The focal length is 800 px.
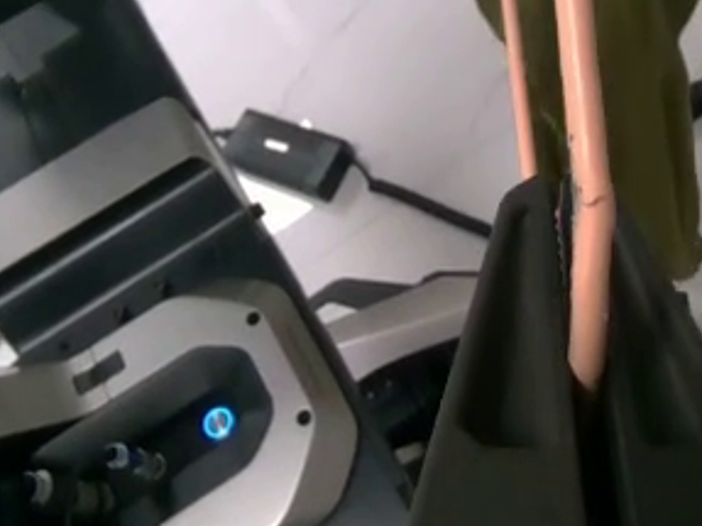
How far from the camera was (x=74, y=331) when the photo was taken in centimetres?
46.5

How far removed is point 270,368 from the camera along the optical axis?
405mm

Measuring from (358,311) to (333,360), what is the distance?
0.509m

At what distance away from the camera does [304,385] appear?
0.398m

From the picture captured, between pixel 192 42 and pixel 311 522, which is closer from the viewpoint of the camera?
pixel 311 522

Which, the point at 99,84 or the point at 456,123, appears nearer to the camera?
the point at 99,84

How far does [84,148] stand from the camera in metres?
0.478

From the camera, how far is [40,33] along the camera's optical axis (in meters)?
0.521

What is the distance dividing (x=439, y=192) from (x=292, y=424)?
0.865 metres

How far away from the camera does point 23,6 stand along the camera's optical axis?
52.3cm

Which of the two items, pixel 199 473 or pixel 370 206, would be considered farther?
pixel 370 206

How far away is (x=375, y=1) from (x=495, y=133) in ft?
1.208

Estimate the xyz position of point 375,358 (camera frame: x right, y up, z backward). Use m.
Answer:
(0.030, -0.103, -0.885)

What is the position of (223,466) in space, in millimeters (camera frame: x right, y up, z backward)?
(-59, -97, -403)

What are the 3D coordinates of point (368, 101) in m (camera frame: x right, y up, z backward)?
(0.032, 0.271, -1.327)

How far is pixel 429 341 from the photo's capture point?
87.1cm

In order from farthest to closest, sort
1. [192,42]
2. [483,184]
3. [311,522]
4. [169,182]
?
[192,42]
[483,184]
[169,182]
[311,522]

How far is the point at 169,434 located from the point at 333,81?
40.34 inches

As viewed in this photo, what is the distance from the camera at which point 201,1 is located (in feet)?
5.095

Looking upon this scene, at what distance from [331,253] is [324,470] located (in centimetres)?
86.9

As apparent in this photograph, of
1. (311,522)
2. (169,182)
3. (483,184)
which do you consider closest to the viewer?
(311,522)

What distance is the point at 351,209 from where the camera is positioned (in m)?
1.261

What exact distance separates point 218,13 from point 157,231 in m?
1.158
